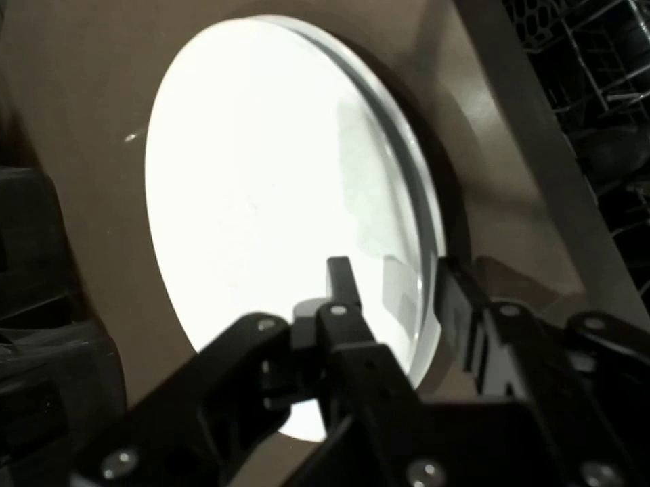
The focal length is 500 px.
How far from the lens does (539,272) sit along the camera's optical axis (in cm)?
16.9

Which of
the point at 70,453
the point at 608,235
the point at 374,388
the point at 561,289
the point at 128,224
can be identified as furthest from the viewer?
the point at 70,453

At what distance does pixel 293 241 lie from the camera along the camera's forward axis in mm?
235

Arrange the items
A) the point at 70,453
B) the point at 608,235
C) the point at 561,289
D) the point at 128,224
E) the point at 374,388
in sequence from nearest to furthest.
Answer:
1. the point at 374,388
2. the point at 561,289
3. the point at 608,235
4. the point at 128,224
5. the point at 70,453

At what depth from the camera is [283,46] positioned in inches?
7.71

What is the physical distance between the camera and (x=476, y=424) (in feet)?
0.302

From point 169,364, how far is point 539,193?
0.340 meters

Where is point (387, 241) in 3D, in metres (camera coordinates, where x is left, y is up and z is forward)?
(-0.024, 0.001, 0.190)

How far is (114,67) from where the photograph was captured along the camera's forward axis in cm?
35.4

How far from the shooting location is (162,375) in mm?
430

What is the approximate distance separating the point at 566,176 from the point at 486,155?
32 mm

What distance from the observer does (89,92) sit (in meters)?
0.394

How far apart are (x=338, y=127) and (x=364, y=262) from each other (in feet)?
0.180

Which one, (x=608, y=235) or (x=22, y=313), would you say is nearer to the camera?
(x=608, y=235)

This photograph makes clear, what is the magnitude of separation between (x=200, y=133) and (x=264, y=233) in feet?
0.207

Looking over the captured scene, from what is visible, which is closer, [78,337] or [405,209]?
[405,209]

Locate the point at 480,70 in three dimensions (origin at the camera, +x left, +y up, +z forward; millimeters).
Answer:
(-51, 57, 167)

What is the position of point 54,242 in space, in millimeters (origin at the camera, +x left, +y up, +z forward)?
(293, 1, 528)

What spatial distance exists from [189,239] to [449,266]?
175mm

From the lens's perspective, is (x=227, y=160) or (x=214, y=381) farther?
(x=227, y=160)

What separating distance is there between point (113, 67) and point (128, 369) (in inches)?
11.33

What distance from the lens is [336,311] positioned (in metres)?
0.130

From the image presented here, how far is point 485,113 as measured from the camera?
0.169m
